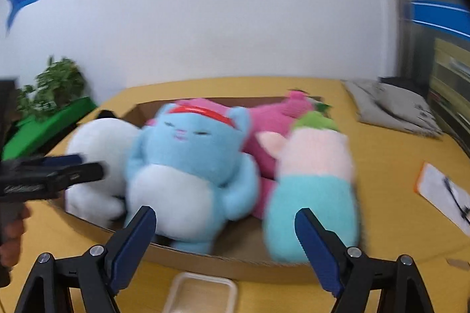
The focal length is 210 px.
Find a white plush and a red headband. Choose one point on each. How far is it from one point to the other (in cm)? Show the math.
White plush: pixel (105, 141), depth ≈ 26.9 cm
Red headband: pixel (182, 108), depth ≈ 25.7 cm
Offset across the image ≈ 12.9 cm
Depth offset = 26.9 − 25.7 = 1.2 cm
Straight-line distance = √(offset across the image² + depth offset²) = √(12.9² + 1.2²) = 13.0 cm
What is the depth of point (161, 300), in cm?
19.3
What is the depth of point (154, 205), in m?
0.213
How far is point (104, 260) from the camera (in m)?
0.066
